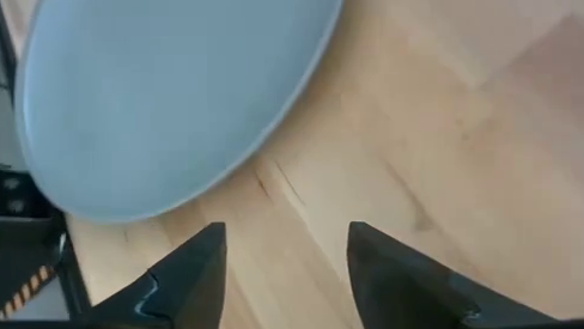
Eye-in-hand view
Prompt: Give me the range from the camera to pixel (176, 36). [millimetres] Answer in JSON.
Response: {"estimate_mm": 249}

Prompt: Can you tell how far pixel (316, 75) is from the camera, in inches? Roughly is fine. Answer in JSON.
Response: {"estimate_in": 8}

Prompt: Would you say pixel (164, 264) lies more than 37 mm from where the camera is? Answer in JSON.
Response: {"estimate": true}

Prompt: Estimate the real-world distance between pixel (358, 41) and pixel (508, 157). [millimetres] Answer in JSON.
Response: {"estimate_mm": 85}

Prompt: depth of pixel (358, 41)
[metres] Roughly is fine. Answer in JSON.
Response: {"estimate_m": 0.19}

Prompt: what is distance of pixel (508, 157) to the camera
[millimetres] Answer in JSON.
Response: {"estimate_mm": 152}

